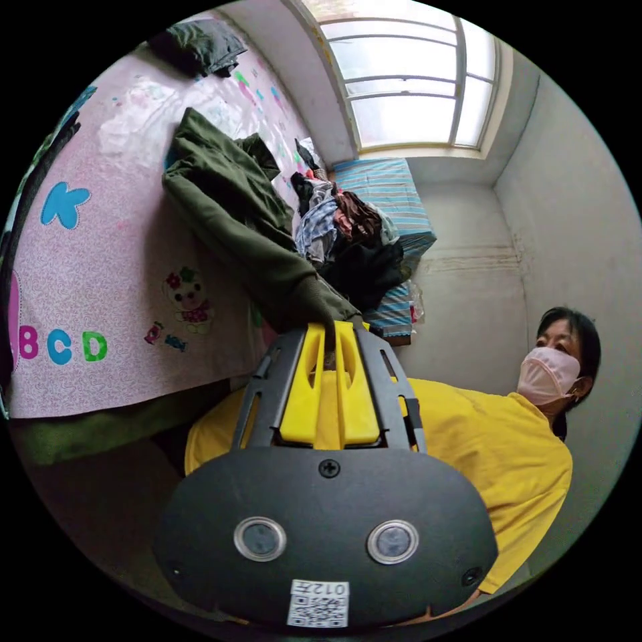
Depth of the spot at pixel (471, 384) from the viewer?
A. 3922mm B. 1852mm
B
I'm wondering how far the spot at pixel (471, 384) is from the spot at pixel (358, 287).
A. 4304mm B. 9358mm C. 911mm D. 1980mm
D
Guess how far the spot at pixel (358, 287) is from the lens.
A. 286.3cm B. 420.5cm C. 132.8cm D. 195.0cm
C
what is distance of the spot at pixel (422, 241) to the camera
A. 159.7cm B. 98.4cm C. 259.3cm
A
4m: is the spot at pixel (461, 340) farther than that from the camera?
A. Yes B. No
B
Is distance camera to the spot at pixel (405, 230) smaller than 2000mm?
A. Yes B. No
A
